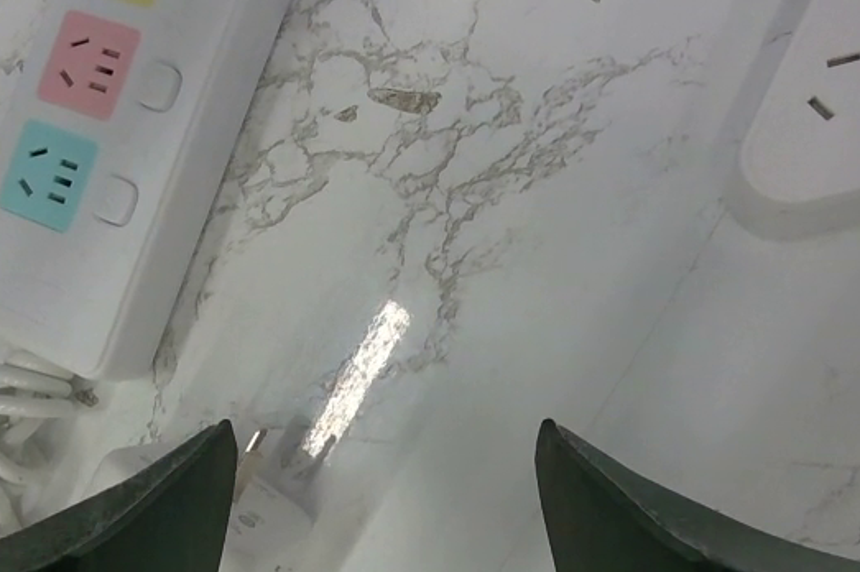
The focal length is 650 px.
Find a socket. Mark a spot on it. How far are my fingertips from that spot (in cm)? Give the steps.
Where the fingertips would meet: pixel (385, 443), depth ≈ 14.9 cm
Socket: pixel (94, 48), depth ≈ 22.6 cm
Ahead = object depth − fingertip depth = 22.6 − 14.9 = 7.7 cm
Right of the fingertips ≈ -10.4 cm
Down from the fingertips ≈ -12.9 cm
Straight-line distance = √(ahead² + right² + down²) = √(7.7² + (-10.4)² + (-12.9)²) = 18.3 cm
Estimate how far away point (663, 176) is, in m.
0.20
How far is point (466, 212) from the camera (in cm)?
22.0
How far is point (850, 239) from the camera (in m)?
0.19
